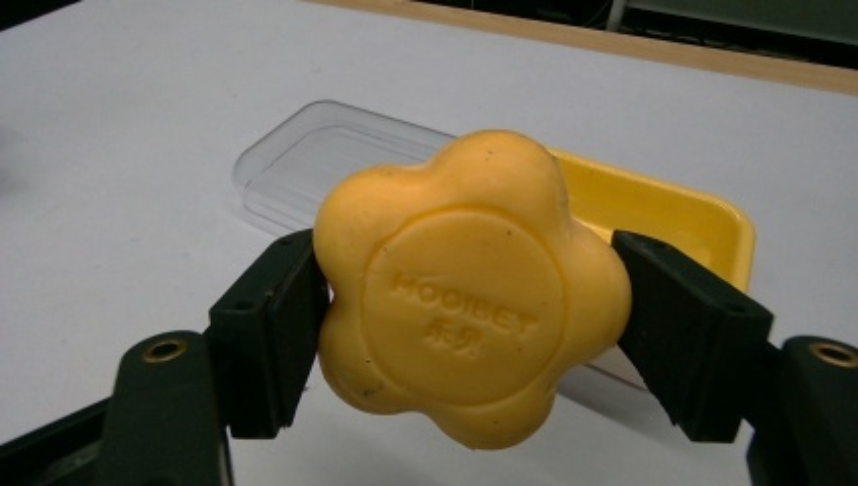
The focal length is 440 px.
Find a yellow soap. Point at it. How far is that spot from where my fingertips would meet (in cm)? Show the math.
Where the fingertips would meet: pixel (463, 268), depth: about 11.2 cm
Yellow soap: pixel (480, 286), depth: about 7.3 cm
Forward = object depth - fingertip depth = 7.3 - 11.2 = -3.9 cm
Right of the fingertips: about 0.0 cm
Down from the fingertips: about 0.1 cm
Distance = sqrt(forward^2 + right^2 + down^2) = sqrt((-3.9)^2 + 0.0^2 + 0.1^2) = 3.9 cm
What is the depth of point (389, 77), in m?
0.355
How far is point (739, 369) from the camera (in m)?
0.068
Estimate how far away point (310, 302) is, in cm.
8.2
